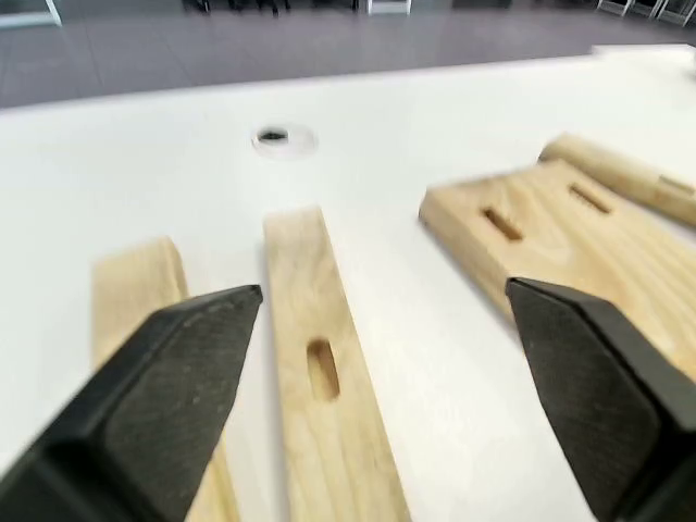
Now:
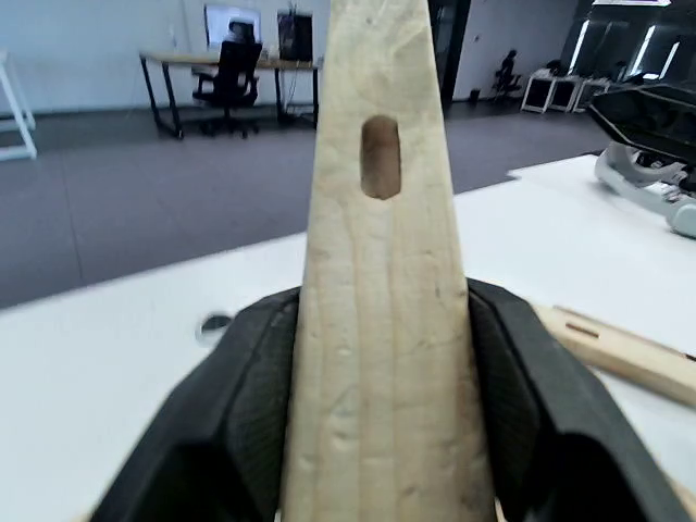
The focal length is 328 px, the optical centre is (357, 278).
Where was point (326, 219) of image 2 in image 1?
moved
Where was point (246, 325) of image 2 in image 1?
on the gripper
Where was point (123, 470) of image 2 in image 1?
on the gripper
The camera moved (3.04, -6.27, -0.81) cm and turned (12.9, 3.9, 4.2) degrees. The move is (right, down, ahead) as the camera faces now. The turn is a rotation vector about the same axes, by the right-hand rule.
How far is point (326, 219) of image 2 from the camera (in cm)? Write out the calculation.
Same point in image 1: it moved, so can't triangulate
Estimated depth ≈ 8.4 cm
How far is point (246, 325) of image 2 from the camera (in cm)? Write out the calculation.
Same point in image 1: it moves with the camera, so can't triangulate
Estimated depth ≈ 6.9 cm
